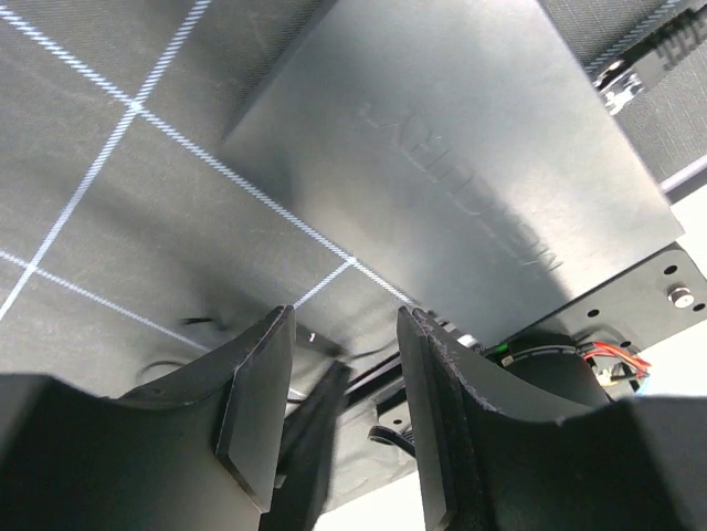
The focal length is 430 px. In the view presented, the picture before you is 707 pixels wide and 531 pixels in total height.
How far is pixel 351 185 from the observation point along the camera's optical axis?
0.491ft

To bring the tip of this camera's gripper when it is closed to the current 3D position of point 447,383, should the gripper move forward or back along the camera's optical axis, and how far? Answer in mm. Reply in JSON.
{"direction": "back", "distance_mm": 62}

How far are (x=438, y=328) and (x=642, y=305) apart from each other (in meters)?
0.165

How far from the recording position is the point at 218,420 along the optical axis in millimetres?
69

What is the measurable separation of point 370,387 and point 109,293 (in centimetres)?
16.2

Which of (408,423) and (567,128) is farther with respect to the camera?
(408,423)

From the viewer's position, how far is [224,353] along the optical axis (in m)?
0.098

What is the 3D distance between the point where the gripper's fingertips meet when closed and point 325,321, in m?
0.088

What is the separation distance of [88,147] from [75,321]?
10.8 centimetres

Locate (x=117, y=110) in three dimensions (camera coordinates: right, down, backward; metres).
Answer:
(-0.086, -0.056, -0.154)

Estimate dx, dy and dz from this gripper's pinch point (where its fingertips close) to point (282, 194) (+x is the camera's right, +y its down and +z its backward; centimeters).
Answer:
(-2.3, -4.3, -0.2)

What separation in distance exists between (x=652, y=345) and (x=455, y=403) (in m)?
0.229

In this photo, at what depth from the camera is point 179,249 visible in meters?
0.197

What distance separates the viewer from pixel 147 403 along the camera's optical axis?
63mm

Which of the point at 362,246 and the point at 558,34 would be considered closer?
the point at 558,34

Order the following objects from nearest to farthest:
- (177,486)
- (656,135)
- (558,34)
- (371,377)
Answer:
(177,486) < (558,34) < (656,135) < (371,377)

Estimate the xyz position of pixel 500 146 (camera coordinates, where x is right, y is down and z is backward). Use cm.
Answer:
(4.8, -3.9, -14.3)

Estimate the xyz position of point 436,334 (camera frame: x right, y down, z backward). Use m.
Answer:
(0.022, 0.019, -0.117)

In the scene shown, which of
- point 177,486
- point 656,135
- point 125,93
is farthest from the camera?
point 656,135

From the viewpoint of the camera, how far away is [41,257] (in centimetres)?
19.7

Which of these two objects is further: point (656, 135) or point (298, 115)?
point (656, 135)

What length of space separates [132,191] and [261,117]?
7.9 centimetres

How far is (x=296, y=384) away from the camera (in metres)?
0.274

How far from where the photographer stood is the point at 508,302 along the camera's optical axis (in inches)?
7.65

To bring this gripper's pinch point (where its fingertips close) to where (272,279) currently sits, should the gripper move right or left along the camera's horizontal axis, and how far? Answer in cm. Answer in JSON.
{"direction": "left", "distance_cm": 3.8}

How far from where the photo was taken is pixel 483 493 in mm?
64

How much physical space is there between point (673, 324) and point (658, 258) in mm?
58
